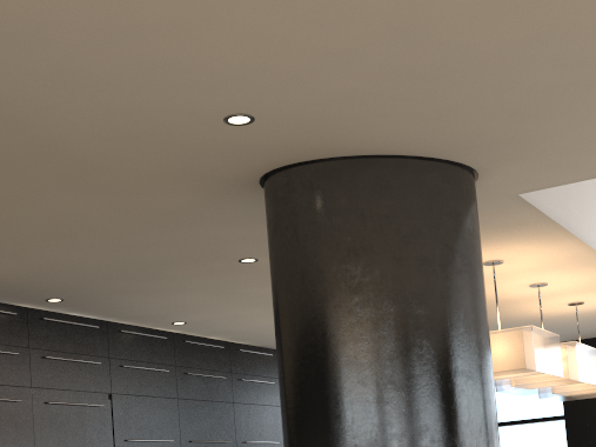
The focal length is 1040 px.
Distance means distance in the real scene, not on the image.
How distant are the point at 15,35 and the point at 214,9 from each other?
536mm

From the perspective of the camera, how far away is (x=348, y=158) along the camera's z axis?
4.04 metres

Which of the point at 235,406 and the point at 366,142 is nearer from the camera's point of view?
the point at 366,142

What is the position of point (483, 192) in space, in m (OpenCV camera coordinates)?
(0.82, -0.14, 4.62)

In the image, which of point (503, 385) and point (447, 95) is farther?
point (503, 385)

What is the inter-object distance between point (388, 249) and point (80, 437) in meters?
3.22

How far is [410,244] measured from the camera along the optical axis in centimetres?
398

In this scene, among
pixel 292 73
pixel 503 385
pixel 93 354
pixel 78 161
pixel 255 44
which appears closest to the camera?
pixel 255 44

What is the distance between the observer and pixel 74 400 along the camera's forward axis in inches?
253

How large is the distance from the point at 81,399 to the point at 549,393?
10.7 feet

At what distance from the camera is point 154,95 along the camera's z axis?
3354mm

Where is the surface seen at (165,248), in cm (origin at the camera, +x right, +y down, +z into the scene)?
(-65, 13, 519)

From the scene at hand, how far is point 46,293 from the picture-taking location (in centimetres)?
598

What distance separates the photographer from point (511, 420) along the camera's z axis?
32.2ft

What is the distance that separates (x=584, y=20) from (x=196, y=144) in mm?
1424

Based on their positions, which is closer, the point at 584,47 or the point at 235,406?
the point at 584,47

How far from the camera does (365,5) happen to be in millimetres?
2861

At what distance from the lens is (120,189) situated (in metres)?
4.24

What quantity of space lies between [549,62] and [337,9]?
796 mm

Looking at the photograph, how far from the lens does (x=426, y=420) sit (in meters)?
3.81

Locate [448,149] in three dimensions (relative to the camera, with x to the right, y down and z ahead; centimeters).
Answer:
(58, -28, 404)

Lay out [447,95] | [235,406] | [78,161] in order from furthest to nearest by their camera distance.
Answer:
[235,406] > [78,161] > [447,95]

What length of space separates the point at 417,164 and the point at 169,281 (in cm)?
225
